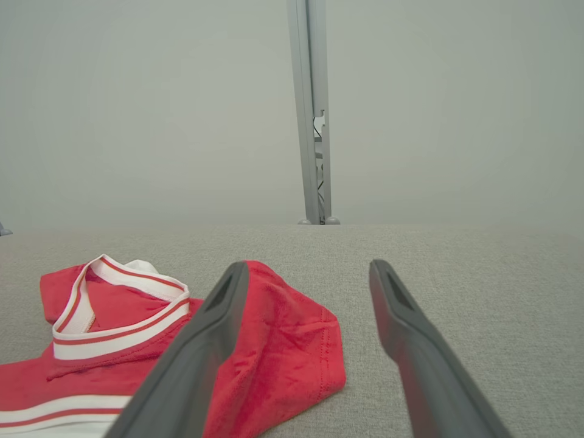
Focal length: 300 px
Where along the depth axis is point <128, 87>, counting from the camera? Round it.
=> 73 centimetres.
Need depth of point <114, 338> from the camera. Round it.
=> 22 centimetres.
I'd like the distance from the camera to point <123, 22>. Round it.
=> 68 centimetres.
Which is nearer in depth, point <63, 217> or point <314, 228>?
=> Point <314, 228>.
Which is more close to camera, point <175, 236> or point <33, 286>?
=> Point <33, 286>.
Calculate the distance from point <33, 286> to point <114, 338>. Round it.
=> 24 centimetres.
